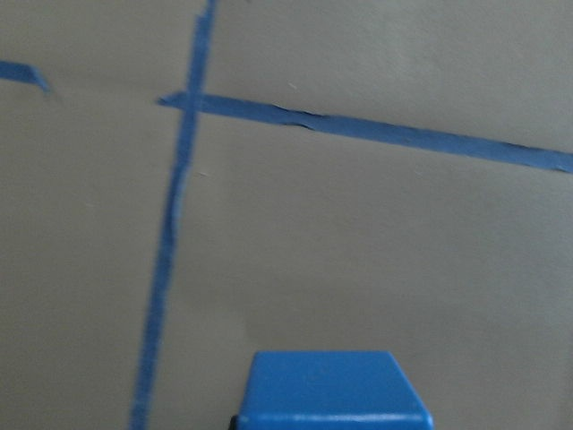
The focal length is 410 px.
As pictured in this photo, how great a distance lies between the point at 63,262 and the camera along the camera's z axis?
0.736 feet

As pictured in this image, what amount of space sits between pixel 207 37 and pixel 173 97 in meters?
0.04

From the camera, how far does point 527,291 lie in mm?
208

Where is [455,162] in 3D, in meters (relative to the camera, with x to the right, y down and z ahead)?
(0.085, -0.026, 0.211)

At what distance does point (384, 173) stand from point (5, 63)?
0.711 feet

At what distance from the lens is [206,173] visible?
0.22 meters

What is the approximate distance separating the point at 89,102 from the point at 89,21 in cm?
4.5

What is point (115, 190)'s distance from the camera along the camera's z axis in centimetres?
22.3

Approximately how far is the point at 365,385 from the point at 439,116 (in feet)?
0.48

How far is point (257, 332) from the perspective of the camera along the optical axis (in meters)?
0.22

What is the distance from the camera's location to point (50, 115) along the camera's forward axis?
227 millimetres

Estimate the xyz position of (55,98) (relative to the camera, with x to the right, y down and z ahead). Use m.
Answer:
(-0.127, -0.063, 0.227)

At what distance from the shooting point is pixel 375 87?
0.21m

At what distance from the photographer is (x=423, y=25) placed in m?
0.21

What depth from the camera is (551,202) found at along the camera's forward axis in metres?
0.21

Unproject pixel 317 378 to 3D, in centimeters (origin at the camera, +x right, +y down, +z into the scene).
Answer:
(0.9, 4.9, 12.4)

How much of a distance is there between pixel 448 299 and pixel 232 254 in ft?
0.37

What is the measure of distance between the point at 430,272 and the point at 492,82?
0.335 ft
